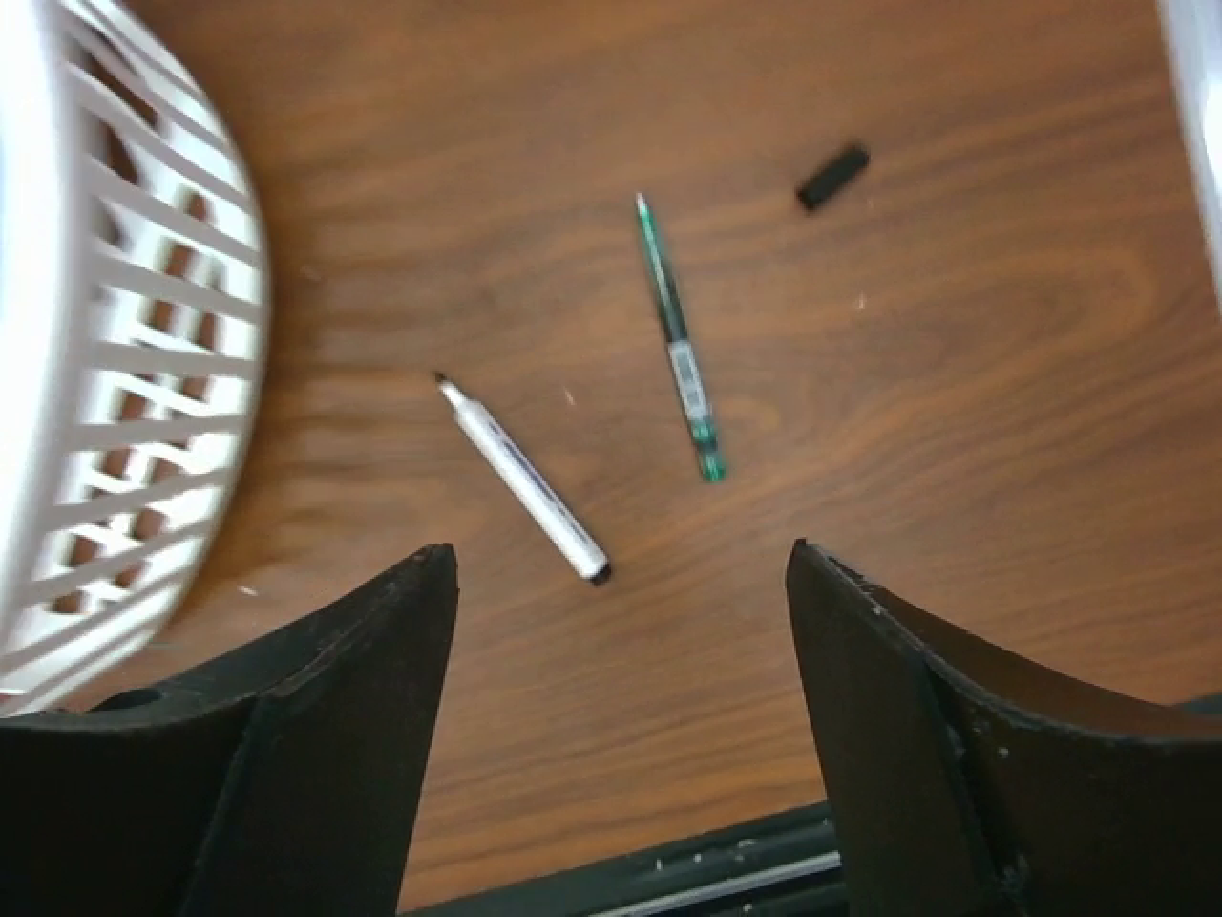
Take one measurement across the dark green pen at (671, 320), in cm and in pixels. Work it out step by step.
Real span ≈ 12.1 cm
Edge pixels: (637, 196), (716, 479)
Span in pixels = √((716 - 637)² + (479 - 196)²) = 294 px
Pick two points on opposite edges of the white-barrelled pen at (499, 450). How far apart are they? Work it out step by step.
Real span ≈ 11.2 cm
Edge pixels: (437, 373), (604, 579)
Span in pixels = √((604 - 437)² + (579 - 373)²) = 265 px
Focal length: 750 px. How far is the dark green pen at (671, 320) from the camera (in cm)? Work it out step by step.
Distance = focal length × real span / span in pixels = 750 × 12.1 / 294 = 30.9 cm
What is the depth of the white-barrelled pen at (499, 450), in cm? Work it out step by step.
Distance = focal length × real span / span in pixels = 750 × 11.2 / 265 = 31.7 cm
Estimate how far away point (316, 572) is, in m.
0.323
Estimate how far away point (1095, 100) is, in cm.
30.9
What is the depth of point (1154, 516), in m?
0.327
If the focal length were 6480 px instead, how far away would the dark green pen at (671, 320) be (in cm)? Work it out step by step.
Distance = focal length × real span / span in pixels = 6480 × 12.1 / 294 = 266.7 cm
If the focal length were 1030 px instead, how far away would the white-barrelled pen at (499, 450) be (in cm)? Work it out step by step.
Distance = focal length × real span / span in pixels = 1030 × 11.2 / 265 = 43.5 cm
